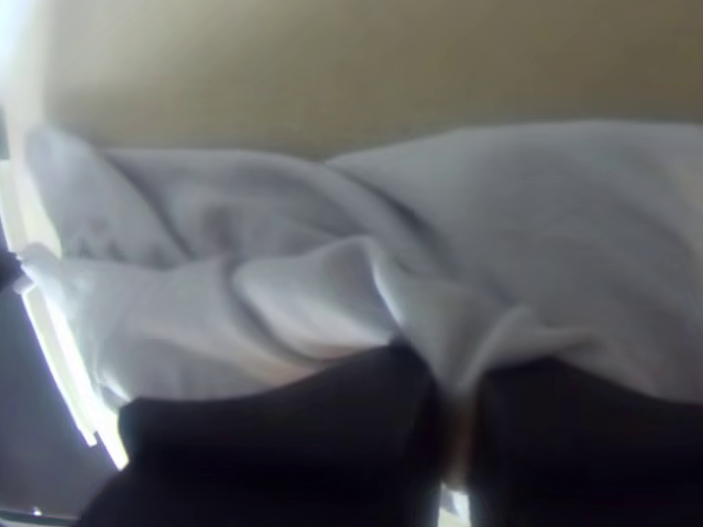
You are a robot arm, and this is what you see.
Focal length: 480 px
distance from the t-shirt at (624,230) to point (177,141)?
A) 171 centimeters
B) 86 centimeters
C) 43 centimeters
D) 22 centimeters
D
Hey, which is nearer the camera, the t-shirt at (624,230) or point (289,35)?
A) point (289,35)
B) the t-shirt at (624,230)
B
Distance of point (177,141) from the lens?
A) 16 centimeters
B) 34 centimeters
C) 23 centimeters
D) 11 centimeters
C
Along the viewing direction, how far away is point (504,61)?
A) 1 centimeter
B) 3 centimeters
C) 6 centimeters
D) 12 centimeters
D
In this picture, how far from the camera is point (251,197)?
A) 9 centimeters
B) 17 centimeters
B
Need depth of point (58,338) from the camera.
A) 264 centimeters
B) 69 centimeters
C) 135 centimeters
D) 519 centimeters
B
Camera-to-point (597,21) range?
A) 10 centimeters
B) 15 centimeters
A
